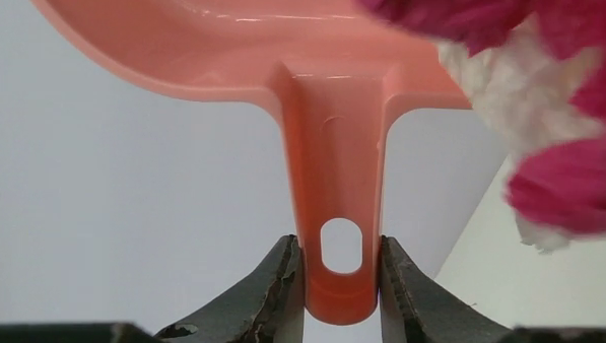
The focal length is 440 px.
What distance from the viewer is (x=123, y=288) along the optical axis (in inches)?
20.87

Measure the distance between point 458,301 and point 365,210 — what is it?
0.04 m

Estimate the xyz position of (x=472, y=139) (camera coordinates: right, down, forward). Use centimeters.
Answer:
(18.7, -3.5, 46.6)

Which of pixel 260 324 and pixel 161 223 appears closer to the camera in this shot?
pixel 260 324

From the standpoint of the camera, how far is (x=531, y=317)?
0.40 m

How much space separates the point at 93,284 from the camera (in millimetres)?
528

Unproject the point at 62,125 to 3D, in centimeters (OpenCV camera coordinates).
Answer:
(-22.3, -4.2, 44.4)

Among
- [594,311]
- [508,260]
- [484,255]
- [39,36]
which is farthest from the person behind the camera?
[484,255]

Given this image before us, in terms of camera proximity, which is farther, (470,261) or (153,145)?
(470,261)

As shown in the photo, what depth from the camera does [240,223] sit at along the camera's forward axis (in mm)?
495

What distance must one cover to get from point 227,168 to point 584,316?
358 millimetres

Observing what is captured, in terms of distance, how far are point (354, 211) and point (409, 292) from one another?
3.8cm

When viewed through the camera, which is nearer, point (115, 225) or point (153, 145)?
point (153, 145)

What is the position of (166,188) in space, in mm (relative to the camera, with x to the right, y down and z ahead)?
(-137, 18, 475)

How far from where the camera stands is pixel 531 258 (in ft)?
1.36

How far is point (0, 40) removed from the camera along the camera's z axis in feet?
1.35

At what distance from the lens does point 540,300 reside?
1.282 ft

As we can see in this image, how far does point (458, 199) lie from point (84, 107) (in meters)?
0.40

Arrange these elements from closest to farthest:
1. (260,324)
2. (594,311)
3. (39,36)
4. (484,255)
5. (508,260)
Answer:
(260,324) < (594,311) < (39,36) < (508,260) < (484,255)

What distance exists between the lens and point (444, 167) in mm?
481

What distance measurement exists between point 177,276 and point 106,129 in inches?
7.26

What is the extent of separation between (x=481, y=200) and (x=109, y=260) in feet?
1.43

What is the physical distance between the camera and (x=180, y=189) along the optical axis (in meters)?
0.48
